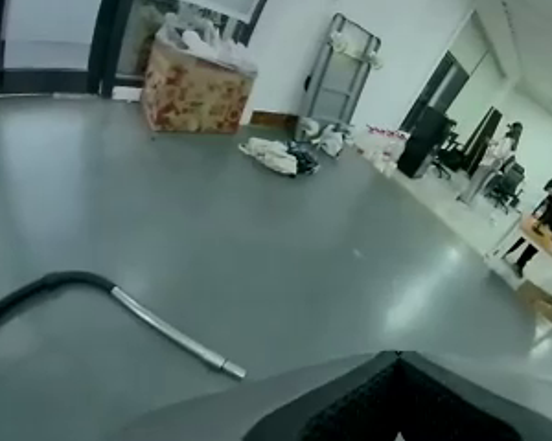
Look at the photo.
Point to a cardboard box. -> (195, 87)
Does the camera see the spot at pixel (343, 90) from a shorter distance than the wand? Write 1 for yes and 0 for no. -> 0
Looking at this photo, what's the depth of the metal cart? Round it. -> 2.3 m
